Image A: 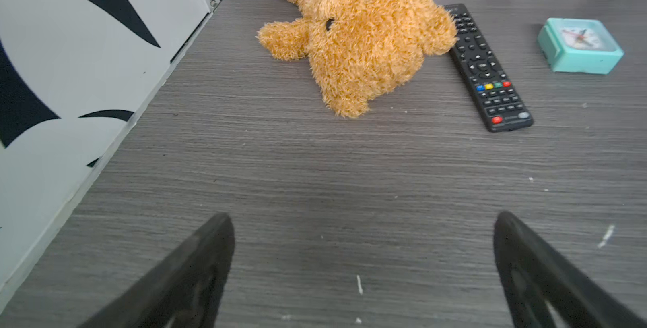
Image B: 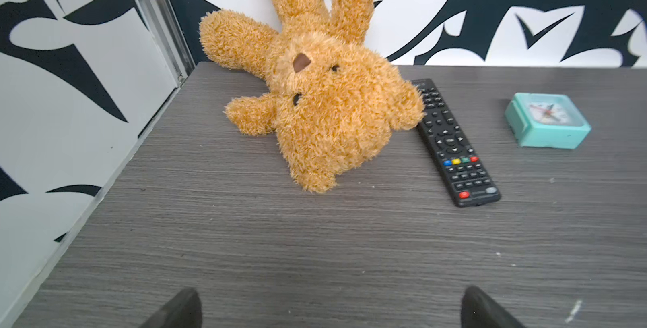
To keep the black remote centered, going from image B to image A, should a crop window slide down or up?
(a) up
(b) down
(a)
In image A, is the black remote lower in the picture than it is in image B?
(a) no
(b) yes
(a)
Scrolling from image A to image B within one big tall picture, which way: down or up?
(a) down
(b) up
(b)
